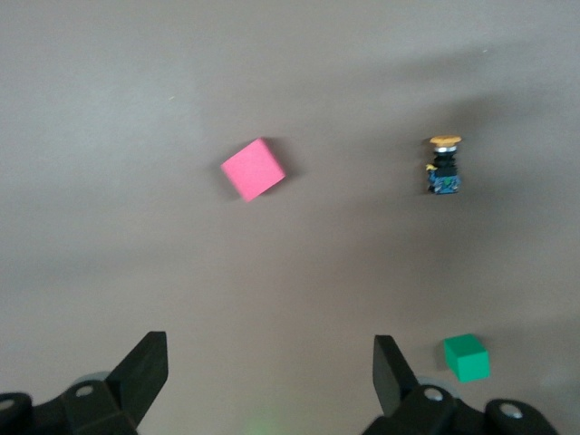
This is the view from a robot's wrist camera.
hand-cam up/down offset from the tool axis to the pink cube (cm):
10.3 up
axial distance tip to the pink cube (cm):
29.7
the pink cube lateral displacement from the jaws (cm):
4.2 to the left
